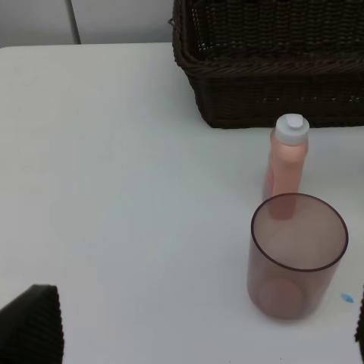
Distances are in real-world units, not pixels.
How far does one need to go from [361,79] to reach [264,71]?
103 mm

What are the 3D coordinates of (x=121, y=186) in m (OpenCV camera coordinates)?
(-0.065, 0.005, 0.499)

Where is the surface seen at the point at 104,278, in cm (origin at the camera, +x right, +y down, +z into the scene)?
(-7.2, 8.9, 42.8)

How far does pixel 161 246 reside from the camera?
44.8 centimetres

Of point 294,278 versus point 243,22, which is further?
point 243,22

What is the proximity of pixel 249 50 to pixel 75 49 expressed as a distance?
0.814 ft

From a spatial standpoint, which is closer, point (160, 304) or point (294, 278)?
point (294, 278)

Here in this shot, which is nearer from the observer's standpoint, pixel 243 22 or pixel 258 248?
pixel 258 248

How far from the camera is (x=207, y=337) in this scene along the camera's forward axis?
1.271 feet

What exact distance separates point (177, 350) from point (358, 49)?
0.477 m

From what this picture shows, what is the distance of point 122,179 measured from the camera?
0.506m

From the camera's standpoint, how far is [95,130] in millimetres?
558

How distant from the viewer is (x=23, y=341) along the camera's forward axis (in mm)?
97

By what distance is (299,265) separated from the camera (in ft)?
1.338

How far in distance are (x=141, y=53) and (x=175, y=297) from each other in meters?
0.380

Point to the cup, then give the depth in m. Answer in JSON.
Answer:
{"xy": [297, 254], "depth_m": 0.400}

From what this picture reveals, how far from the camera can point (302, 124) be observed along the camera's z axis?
38.1cm

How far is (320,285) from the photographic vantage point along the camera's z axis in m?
0.338
